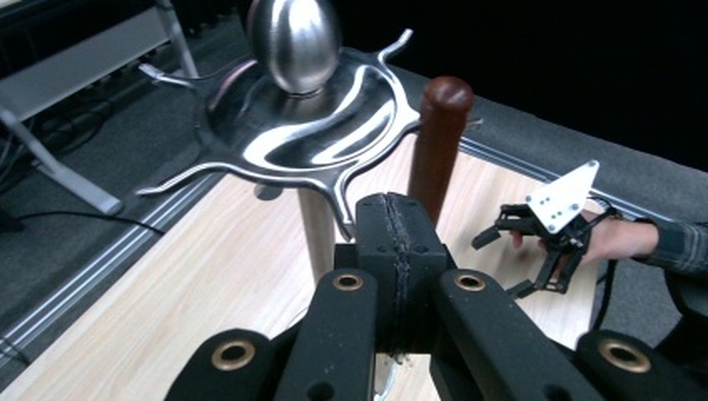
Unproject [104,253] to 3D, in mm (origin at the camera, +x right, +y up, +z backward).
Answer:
(-902, -189, -1298)

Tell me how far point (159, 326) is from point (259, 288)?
136mm

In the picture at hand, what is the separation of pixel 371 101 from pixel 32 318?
4.934 feet

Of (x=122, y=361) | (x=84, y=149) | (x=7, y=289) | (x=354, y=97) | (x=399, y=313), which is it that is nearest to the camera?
(x=399, y=313)

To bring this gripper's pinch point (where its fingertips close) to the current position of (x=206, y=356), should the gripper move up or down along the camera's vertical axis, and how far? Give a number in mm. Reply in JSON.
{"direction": "down", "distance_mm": 16}

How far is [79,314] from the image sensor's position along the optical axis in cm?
116.3

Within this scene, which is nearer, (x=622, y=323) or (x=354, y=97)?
(x=354, y=97)

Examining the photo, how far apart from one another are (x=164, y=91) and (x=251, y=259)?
1.69 m

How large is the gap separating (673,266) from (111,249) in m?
1.55

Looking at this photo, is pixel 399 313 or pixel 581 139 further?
pixel 581 139

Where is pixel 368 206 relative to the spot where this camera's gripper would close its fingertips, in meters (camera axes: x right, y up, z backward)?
(-0.005, 0.006, -0.005)

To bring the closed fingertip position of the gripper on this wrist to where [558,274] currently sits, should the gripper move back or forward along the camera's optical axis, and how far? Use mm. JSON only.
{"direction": "forward", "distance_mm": 317}

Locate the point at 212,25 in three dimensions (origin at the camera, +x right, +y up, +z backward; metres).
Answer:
(-0.894, 1.106, -2.279)

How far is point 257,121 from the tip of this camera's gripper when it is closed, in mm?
67

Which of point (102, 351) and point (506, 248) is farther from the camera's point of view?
point (506, 248)

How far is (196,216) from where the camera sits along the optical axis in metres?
0.58

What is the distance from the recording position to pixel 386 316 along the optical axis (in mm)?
84

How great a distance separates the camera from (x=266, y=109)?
143mm

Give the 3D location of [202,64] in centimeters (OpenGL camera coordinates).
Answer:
(-84.8, 76.5, -202.2)

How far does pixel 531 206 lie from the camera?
0.42 metres

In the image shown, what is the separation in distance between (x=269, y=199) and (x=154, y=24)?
1.50m

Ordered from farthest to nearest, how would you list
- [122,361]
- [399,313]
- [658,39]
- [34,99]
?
1. [34,99]
2. [658,39]
3. [122,361]
4. [399,313]

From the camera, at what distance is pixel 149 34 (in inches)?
64.11

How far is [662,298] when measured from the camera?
1213 millimetres

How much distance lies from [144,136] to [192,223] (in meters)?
1.34

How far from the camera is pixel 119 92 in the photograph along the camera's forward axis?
1.85 metres

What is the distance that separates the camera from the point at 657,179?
152.0cm
